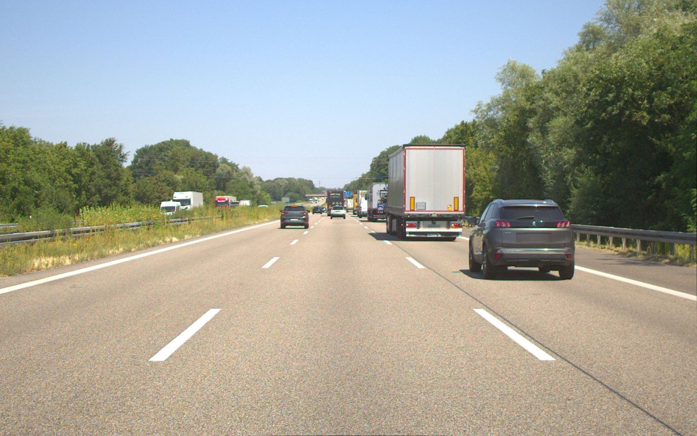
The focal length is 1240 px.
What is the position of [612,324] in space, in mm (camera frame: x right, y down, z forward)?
(3386, 1398, 15821)

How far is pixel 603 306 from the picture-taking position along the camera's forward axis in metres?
18.7

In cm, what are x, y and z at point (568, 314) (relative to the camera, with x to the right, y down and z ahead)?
(309, 139, 1727)

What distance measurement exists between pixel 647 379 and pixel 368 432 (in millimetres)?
3618

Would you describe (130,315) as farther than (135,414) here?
Yes

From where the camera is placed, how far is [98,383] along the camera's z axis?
411 inches

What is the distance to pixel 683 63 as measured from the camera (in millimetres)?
43474

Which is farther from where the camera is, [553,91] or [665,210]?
[553,91]

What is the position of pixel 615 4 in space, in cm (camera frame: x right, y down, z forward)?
(1402, -1078, 6467)

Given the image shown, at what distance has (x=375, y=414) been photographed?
9085 millimetres

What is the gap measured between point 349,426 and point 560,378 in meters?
3.01

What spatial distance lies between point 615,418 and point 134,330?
7.48 m

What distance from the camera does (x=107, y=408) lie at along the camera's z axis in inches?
362

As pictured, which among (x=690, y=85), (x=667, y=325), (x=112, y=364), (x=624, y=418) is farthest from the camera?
(x=690, y=85)

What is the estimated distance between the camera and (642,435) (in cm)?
814

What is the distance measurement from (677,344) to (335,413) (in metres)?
5.81

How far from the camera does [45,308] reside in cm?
1769

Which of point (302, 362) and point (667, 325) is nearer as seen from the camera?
point (302, 362)

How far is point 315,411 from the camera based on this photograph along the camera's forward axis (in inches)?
356

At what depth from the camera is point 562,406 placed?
939 cm

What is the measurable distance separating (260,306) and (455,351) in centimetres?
600

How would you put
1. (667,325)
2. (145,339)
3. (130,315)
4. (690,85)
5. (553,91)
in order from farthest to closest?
1. (553,91)
2. (690,85)
3. (130,315)
4. (667,325)
5. (145,339)

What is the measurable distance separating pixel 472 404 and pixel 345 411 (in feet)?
3.40
